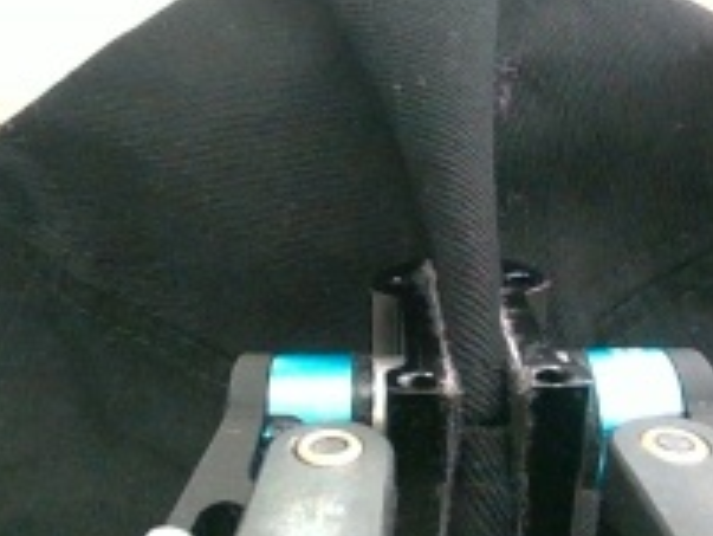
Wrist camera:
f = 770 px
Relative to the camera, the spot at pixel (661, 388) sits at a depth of 3.2 in.
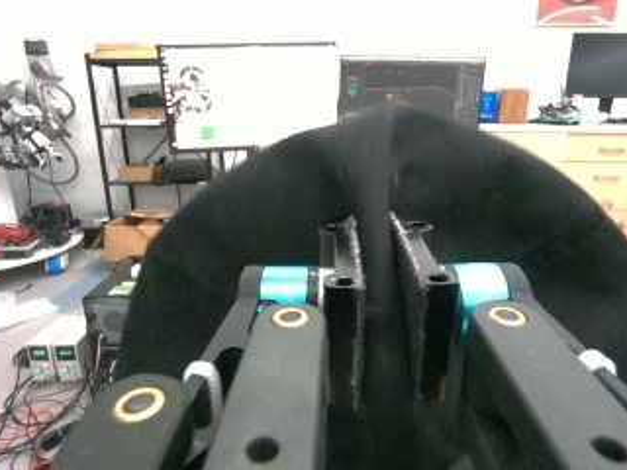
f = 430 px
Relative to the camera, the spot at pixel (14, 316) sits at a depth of 78.4 in.
